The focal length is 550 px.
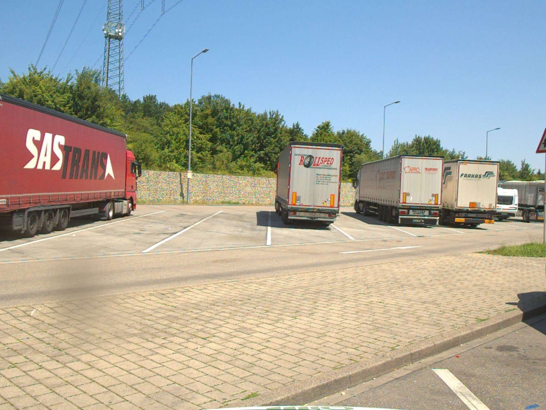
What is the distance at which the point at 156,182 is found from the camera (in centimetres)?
4663

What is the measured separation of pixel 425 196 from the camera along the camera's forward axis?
32.0 metres

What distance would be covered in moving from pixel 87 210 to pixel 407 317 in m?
18.6

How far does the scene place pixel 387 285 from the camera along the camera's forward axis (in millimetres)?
9295

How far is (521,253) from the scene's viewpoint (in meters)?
14.9

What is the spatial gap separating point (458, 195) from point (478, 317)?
1079 inches

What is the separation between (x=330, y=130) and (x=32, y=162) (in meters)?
55.8

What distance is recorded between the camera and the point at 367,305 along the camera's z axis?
300 inches

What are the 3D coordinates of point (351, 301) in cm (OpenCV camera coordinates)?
(112, 130, 782)

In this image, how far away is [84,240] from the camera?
57.9 feet

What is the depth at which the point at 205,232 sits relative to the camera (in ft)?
73.7

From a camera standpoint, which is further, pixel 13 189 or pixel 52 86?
pixel 52 86

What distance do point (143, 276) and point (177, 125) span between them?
43304 millimetres

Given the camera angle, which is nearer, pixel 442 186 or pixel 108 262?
pixel 108 262

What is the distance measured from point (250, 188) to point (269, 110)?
445 inches

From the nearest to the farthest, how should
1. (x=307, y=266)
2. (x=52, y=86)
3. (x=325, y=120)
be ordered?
(x=307, y=266), (x=52, y=86), (x=325, y=120)

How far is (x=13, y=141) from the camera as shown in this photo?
16.0m

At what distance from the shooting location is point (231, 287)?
8.59m

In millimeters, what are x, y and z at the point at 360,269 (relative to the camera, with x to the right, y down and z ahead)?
(1762, 1229, 11115)

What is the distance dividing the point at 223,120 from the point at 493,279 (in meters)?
48.2

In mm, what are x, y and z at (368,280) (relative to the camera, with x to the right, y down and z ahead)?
(1688, 1273, 9748)

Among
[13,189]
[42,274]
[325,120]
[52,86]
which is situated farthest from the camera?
[325,120]

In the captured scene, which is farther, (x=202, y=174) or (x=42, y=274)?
(x=202, y=174)
